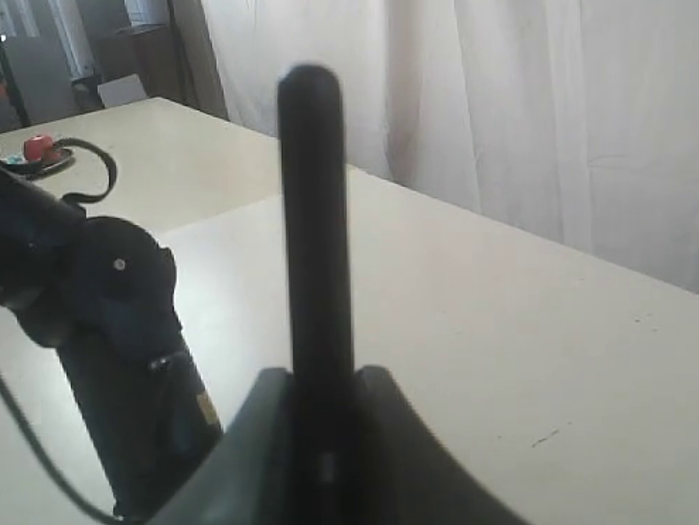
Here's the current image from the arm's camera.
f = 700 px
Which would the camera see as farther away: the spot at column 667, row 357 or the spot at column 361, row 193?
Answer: spot at column 361, row 193
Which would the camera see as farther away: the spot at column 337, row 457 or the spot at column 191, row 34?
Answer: spot at column 191, row 34
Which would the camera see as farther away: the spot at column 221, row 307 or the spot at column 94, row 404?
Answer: spot at column 221, row 307
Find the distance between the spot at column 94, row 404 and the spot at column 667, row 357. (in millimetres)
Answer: 504
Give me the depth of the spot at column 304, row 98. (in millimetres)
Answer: 89
